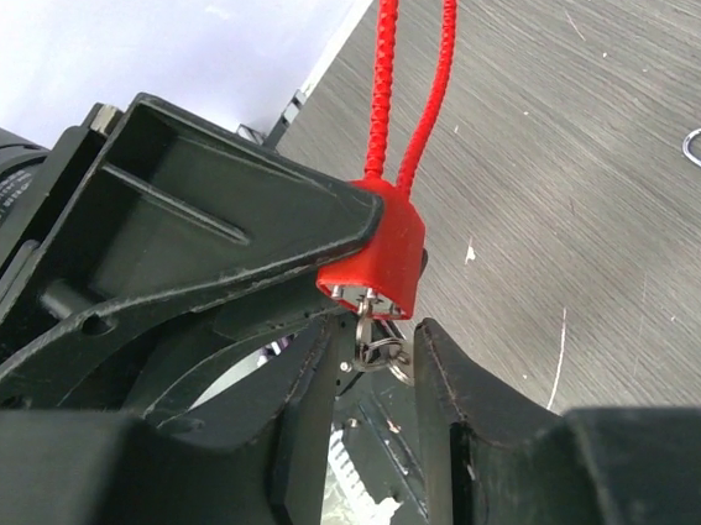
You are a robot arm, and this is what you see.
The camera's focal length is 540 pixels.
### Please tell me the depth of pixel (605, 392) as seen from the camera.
Approximately 35.8 cm.

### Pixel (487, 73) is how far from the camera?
Pixel (487, 73) sits about 47.5 cm away.

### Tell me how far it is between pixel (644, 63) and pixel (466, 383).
Approximately 38.5 cm.

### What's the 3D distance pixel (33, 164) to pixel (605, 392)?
Somewhere around 35.3 cm.

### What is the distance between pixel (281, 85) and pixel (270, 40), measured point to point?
About 6.6 cm apart.

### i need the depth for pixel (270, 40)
It's about 67.3 cm away.

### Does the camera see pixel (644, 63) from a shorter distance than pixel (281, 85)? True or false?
True.

